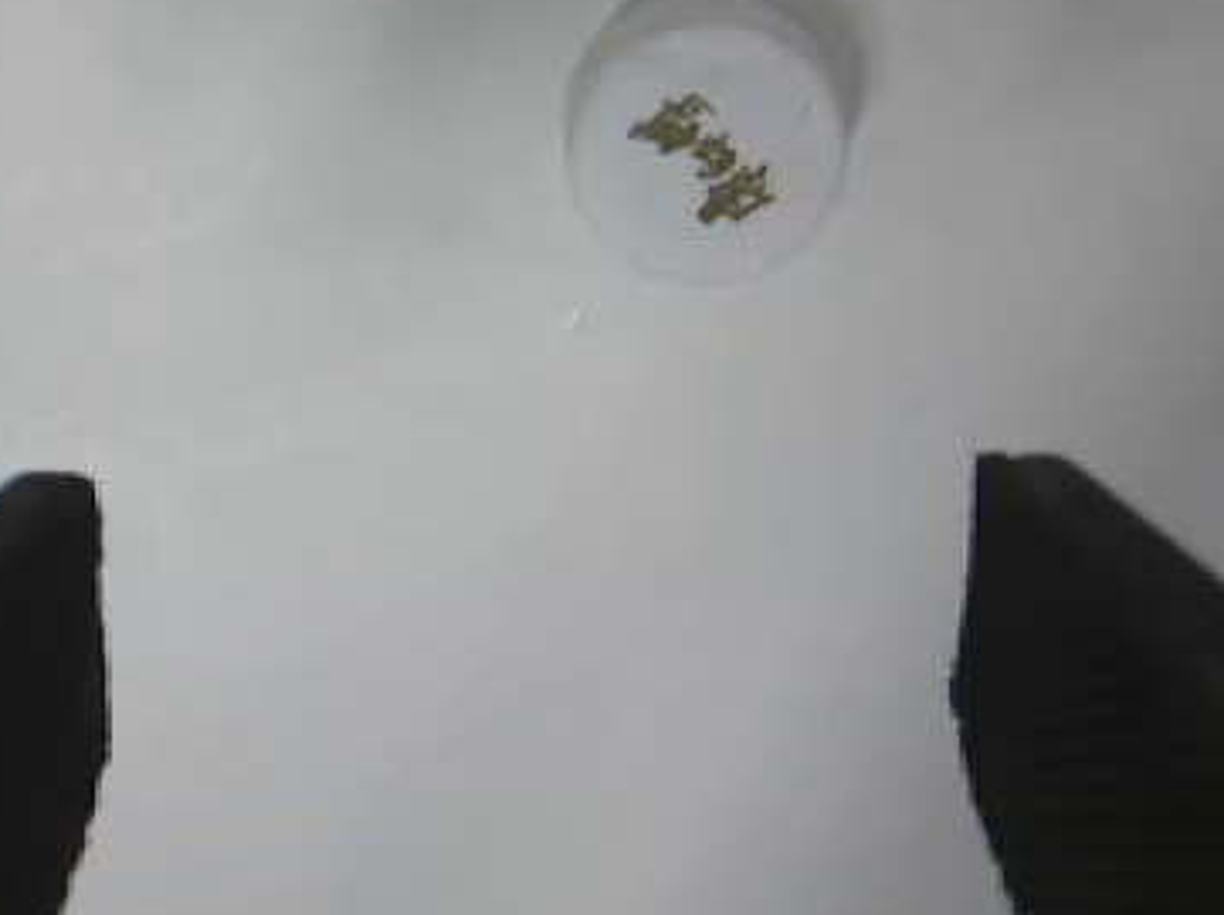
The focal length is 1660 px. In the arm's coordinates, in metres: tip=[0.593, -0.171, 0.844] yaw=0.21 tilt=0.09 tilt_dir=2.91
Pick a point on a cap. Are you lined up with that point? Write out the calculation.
Cap: at (710, 137)
Going straight down, the gripper lands at: (574, 257)
Offset right in the image ≈ 0.014 m
Offset up in the image ≈ 0.017 m
Image right, in the arm's axes = (cos(yaw), sin(yaw)) = (cos(0.21), sin(0.21)) = (0.978, 0.208)
Image up, in the arm's axes = (-sin(yaw), cos(yaw)) = (-0.208, 0.978)
Move = offset right × image right + offset up × image up = 0.014 × (0.978, 0.208) + 0.017 × (-0.208, 0.978) = (0.010, 0.020) m
Goal = tip + move = (0.593, -0.171) + (0.010, 0.020) = (0.603, -0.151) m
Length of the move = √(0.010² + 0.020²) = 0.022 m
Lined up (within 0.02 m)? 0.022 ≥ 0.02, so no
